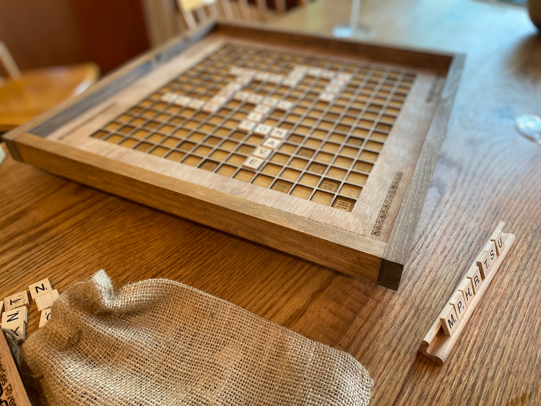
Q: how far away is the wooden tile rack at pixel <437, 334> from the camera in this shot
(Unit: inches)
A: 21.2 inches
